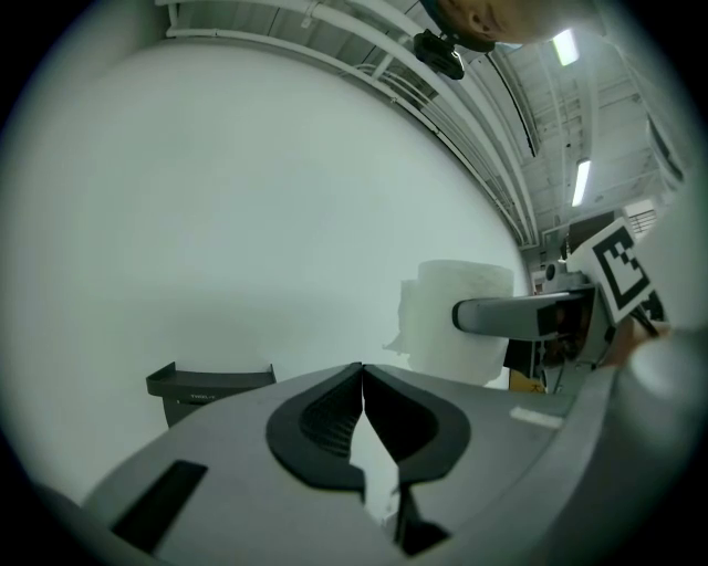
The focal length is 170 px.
The spot at (328, 326) or the spot at (474, 233): which one is nearer the camera?
=> The spot at (328, 326).
Nearer to camera: the spot at (235, 312), or the spot at (401, 257)?
=> The spot at (235, 312).
What's the distance to the spot at (326, 134) from the camera position? Answer in millimeters.
=> About 456 mm.
